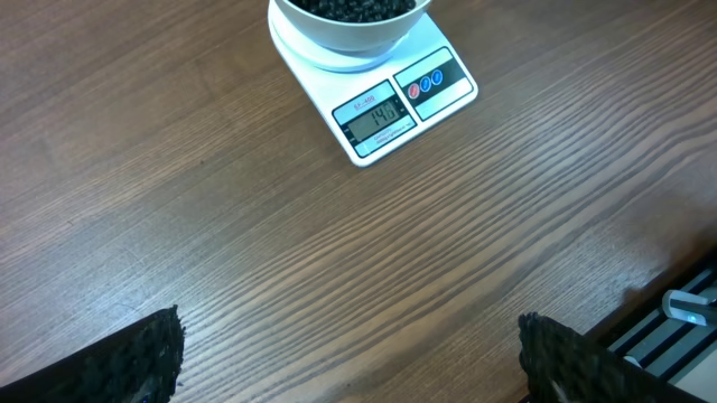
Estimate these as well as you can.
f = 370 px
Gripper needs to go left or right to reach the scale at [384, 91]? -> Right.
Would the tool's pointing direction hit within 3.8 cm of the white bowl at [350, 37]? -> No.
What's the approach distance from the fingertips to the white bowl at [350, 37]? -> Approx. 25.2 cm.
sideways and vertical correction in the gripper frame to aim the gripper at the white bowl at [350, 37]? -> 0.8 cm left / 6.3 cm up.
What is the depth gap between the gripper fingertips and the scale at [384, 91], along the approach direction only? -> Approx. 29.5 cm.
